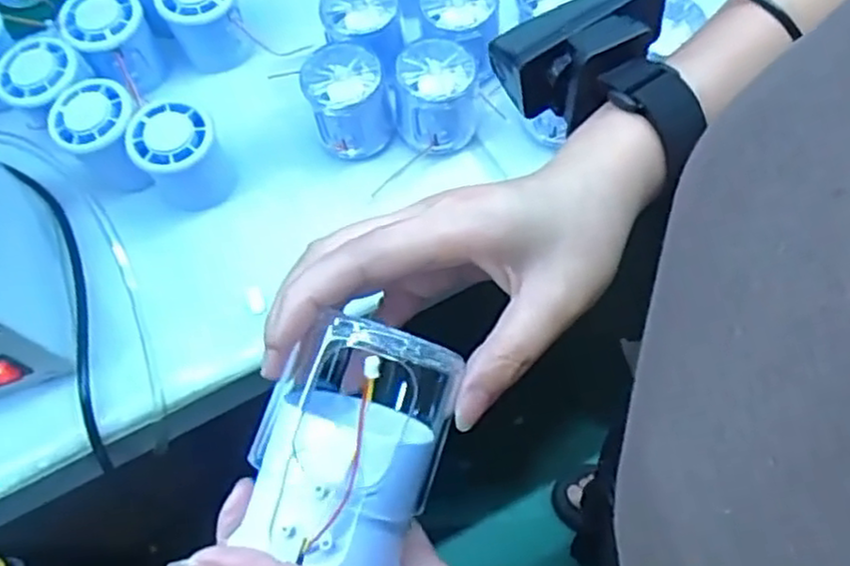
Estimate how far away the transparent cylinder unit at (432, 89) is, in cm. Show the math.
Edge pixels: (436, 39), (437, 154)
Real span: about 8.1 cm
Span in pixels = sqrt((437 - 436)^2 + (154 - 39)^2) = 115 px
Focal length: about 720 px
Depth = focal length * real span / span in pixels = 720 * 8.1 / 115 = 50.7 cm
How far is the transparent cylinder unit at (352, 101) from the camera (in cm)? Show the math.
Edge pixels: (332, 43), (361, 160)
Real span: about 8.3 cm
Span in pixels = sqrt((361 - 332)^2 + (160 - 43)^2) = 121 px
Depth = focal length * real span / span in pixels = 720 * 8.3 / 121 = 49.4 cm
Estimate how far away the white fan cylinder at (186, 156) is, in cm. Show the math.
Edge pixels: (154, 104), (204, 210)
Real span: about 7.9 cm
Span in pixels = sqrt((204 - 154)^2 + (210 - 104)^2) = 117 px
Depth = focal length * real span / span in pixels = 720 * 7.9 / 117 = 48.6 cm
